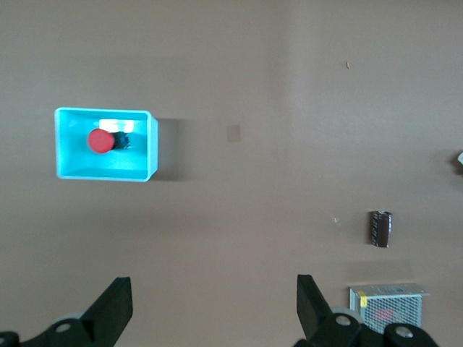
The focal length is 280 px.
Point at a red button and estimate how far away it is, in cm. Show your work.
Pixel: (100, 139)
Edge pixels: (88, 135), (112, 147)
Size in pixels = √((112 − 88)² + (147 − 135)²) = 27 px
Physical size ≈ 3.9 cm
Distance from the camera = focal length × physical size / size in pixels = 280 × 3.9 / 27 = 40.4 cm
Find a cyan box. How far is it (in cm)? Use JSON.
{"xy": [134, 164], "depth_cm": 50.6}
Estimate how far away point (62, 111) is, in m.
0.432
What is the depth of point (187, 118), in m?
0.495
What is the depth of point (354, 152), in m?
0.503
